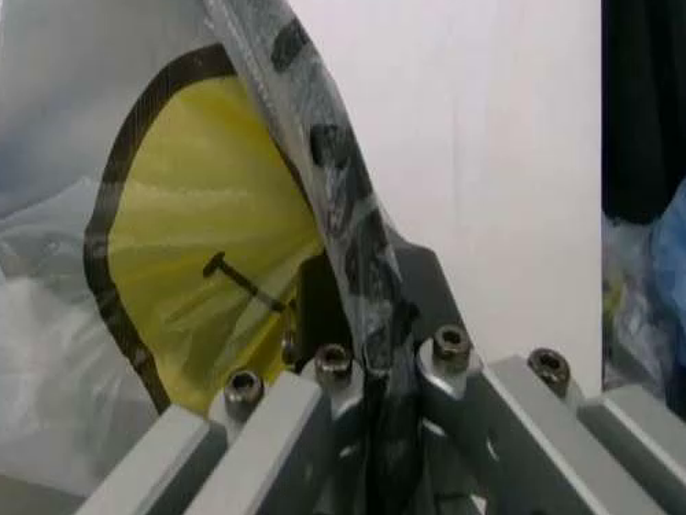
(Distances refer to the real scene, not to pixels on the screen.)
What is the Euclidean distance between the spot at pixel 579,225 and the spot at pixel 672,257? 24.7 centimetres
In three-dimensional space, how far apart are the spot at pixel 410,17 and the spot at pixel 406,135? 6.5 centimetres
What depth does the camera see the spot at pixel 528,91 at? 35.5 centimetres
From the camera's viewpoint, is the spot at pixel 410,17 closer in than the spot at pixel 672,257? yep
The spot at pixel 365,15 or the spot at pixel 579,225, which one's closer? the spot at pixel 365,15
